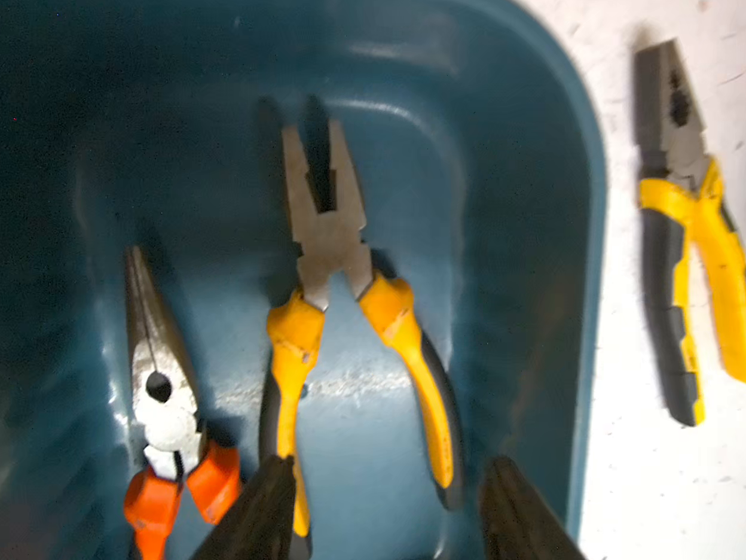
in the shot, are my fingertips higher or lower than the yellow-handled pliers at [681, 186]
lower
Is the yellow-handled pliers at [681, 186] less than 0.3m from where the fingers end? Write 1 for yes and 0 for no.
1
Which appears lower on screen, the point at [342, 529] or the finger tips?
the point at [342, 529]
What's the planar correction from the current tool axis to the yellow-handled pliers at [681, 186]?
0.127m right, 0.032m up
